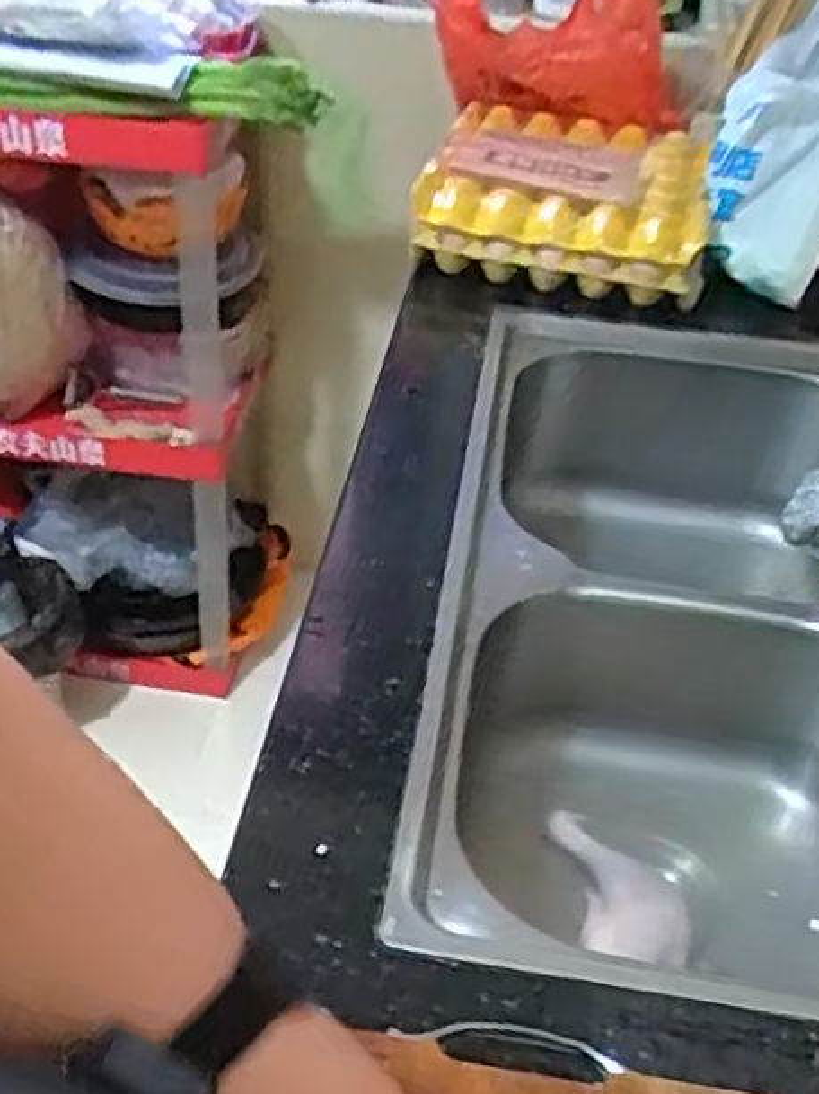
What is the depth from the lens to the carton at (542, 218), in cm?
125.5
